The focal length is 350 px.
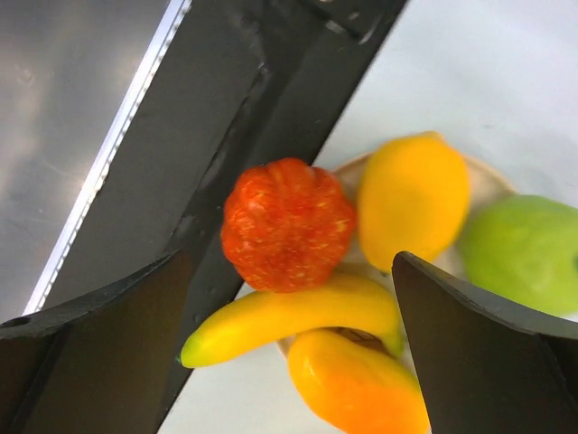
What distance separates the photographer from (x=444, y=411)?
101 mm

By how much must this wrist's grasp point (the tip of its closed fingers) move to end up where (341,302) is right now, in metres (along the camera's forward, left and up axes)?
(0.074, -0.032, -0.036)

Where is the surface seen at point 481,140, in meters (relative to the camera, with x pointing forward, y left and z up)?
(0.254, -0.137, 0.057)

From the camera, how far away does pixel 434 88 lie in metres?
0.24

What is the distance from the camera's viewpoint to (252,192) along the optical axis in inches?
7.14

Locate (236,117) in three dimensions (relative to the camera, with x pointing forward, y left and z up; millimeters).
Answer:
(236, 38, 68)

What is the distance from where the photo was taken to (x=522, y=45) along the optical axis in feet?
0.80

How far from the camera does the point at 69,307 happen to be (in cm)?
8.8

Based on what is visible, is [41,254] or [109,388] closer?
[109,388]

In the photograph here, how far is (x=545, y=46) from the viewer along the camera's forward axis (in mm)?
245

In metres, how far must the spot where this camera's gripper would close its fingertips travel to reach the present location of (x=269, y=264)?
0.04

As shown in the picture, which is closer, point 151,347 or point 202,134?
point 151,347

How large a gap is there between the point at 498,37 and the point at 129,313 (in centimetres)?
28.1

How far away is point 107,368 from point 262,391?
221 mm

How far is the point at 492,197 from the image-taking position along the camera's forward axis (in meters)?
0.25

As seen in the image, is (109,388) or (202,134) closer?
(109,388)

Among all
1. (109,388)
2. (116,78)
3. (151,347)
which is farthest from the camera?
(116,78)

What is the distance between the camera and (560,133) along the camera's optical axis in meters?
0.26

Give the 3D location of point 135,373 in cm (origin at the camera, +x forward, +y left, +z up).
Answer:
(10.0, 4.5, -4.4)

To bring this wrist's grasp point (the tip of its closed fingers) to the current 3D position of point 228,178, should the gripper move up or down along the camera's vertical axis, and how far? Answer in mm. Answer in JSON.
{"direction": "up", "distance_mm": 45}

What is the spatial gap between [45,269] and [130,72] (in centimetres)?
14.9

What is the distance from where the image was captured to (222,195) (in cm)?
24.6

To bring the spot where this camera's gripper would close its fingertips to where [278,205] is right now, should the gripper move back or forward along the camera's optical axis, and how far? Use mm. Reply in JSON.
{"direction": "forward", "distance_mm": 31}

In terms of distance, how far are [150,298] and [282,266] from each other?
0.09 metres

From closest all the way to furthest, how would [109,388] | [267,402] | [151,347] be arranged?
[109,388]
[151,347]
[267,402]

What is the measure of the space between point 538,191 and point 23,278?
38.3 cm

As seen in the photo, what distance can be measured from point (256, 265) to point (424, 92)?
16.7 centimetres
